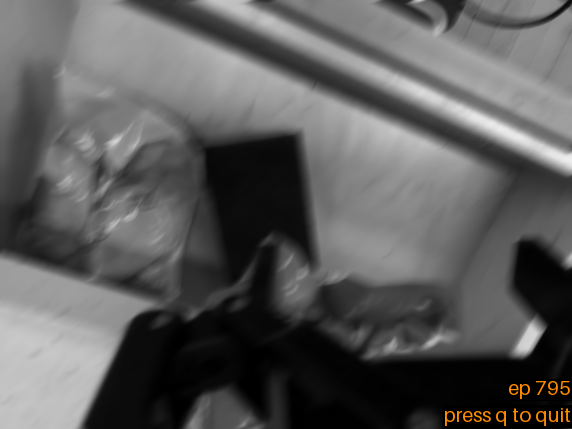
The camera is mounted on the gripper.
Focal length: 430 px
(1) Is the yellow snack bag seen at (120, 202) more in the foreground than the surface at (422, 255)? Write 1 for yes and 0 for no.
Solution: 1
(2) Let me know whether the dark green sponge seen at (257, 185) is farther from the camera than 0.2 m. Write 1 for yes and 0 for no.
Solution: 1
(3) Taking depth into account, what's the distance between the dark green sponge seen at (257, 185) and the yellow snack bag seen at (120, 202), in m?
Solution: 0.092 m
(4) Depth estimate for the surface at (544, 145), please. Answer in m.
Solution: 0.233 m
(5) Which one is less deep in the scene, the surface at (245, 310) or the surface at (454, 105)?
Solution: the surface at (245, 310)
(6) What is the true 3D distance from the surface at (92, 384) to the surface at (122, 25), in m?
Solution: 0.224 m
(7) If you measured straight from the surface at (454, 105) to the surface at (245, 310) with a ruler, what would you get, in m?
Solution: 0.172 m
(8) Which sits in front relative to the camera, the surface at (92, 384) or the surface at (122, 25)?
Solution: the surface at (92, 384)
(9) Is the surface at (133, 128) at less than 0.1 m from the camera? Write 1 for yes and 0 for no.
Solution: 0
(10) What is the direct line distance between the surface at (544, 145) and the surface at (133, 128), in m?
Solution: 0.237 m
